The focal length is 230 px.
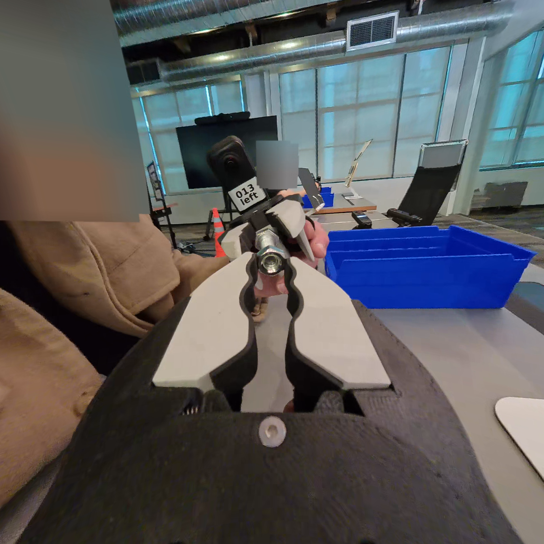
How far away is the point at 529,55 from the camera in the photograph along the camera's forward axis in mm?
3579

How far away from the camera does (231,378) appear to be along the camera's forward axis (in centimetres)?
6.9

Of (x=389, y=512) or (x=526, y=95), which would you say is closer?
(x=389, y=512)

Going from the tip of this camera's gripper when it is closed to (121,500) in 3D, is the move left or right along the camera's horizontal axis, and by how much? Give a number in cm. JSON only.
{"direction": "left", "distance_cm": 2.7}

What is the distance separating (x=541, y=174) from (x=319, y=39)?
4.42 meters

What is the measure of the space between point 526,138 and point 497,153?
0.43m

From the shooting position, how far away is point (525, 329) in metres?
0.34

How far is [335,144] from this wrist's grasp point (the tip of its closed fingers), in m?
5.32

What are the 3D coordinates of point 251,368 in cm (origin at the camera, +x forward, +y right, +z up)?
(7.8, -0.7, -3.3)

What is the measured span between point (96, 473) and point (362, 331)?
0.08 m

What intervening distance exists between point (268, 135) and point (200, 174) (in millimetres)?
1326

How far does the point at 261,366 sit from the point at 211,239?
4.05 meters

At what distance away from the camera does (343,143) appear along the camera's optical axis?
4.59 m

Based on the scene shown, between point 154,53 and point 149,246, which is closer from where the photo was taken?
point 149,246

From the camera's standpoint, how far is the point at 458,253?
492 millimetres

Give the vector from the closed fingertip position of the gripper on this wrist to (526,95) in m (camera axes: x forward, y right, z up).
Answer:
(3.627, 4.202, 2.908)

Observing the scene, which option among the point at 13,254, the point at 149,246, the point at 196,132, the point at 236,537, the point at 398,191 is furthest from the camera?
the point at 398,191

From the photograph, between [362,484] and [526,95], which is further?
[526,95]

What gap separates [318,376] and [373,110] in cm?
557.1

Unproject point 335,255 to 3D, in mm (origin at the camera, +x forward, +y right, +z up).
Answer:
(570, 159, 42)

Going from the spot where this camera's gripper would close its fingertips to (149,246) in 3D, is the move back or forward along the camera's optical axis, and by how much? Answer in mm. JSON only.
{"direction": "forward", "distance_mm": 170}

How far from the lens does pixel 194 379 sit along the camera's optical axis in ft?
0.21

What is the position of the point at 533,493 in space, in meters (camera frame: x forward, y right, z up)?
(0.172, 0.197, -0.167)

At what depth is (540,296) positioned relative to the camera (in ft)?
1.36

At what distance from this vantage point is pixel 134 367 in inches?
2.64

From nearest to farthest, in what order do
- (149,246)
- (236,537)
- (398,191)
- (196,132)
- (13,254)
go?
(236,537), (13,254), (149,246), (196,132), (398,191)

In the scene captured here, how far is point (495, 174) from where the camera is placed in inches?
162.72
